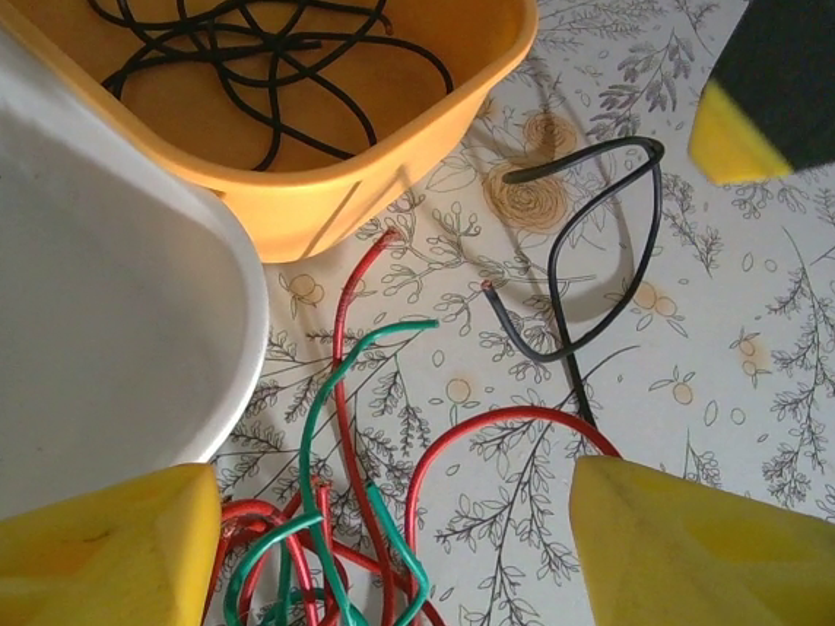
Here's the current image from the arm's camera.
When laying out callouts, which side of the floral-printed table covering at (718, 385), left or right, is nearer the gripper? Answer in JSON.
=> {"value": "left"}
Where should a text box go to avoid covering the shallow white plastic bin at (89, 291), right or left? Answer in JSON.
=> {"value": "right"}
